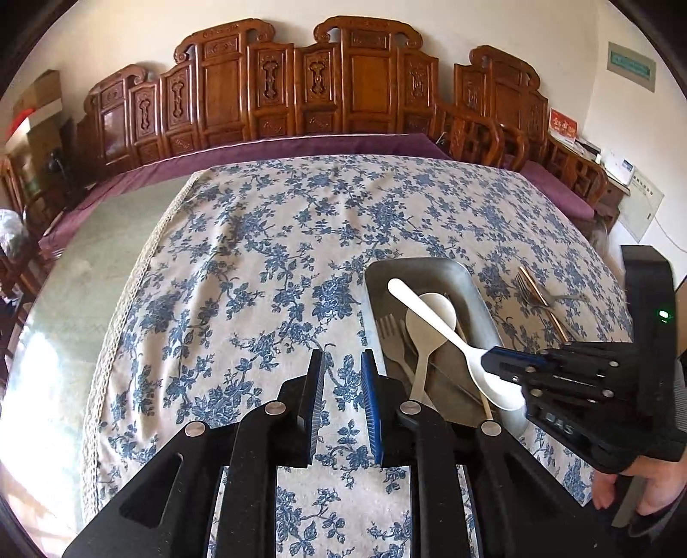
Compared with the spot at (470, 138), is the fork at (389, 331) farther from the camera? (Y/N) N
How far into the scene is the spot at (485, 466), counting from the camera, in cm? The depth is 5.4cm.
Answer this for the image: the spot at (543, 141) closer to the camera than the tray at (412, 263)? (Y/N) N
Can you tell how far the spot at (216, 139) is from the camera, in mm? Depth: 1030mm.
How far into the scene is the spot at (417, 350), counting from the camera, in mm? Maybe 261mm.
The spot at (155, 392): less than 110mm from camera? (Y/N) N
